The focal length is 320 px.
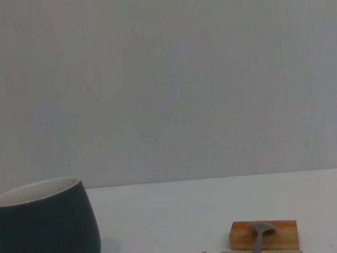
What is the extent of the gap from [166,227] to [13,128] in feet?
1.24

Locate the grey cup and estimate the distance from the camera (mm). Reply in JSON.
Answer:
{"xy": [47, 223], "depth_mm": 276}

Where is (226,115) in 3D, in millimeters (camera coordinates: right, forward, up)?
(90, 529, 19)

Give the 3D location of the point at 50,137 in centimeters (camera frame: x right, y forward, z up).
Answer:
(-22.5, 59.6, -2.0)

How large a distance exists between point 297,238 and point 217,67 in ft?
0.96

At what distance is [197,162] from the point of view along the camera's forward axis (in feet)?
1.83

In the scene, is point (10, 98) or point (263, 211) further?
point (10, 98)

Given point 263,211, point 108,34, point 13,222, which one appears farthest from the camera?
point 108,34

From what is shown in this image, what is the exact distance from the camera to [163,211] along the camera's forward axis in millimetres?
443

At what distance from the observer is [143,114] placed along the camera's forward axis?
552mm

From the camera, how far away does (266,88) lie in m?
0.51

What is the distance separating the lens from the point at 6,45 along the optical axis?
1.831ft

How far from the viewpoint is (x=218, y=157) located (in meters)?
0.55

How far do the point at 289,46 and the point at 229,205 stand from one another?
256 mm

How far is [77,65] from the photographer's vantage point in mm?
548

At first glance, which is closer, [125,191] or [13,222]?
[13,222]

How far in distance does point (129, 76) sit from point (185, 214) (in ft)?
0.81

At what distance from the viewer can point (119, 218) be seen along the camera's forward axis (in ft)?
1.45
